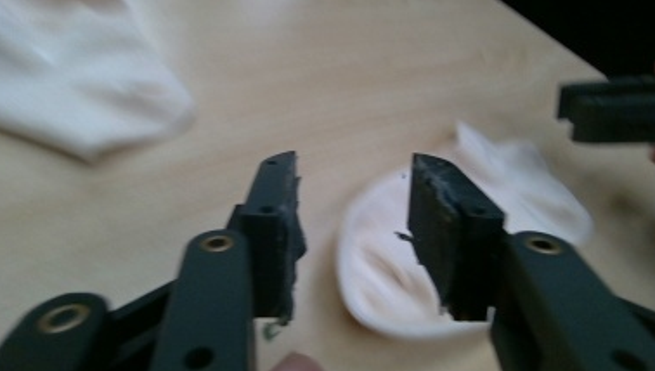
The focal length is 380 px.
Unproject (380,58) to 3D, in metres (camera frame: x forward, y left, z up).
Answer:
(0.284, -0.040, 0.096)

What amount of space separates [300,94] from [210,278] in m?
0.17

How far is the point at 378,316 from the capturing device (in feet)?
0.47

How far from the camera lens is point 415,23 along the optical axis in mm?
358

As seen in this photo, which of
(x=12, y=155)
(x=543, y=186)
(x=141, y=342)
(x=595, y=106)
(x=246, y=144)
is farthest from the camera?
(x=543, y=186)

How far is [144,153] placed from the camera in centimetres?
15.4

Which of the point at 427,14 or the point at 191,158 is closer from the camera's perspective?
the point at 191,158

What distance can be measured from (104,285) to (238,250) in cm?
7.4

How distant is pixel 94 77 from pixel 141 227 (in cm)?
7.3

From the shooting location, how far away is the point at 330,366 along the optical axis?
4.96 inches

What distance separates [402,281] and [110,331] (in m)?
0.12

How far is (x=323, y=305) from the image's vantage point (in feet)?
0.46

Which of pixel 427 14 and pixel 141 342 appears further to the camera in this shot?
pixel 427 14

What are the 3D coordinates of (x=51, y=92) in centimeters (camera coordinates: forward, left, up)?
(14.3, 10.9, 3.6)

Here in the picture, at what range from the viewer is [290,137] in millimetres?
192

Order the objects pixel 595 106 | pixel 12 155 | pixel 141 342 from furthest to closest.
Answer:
1. pixel 595 106
2. pixel 12 155
3. pixel 141 342

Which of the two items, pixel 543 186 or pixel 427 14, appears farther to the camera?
pixel 427 14

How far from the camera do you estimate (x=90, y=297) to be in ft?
0.20

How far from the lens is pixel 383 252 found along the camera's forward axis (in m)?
0.16

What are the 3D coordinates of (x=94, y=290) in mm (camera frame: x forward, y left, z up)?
(115, 72, -33)

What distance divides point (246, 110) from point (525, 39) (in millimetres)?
407

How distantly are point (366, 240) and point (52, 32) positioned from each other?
0.17 m

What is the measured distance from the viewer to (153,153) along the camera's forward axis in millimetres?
155
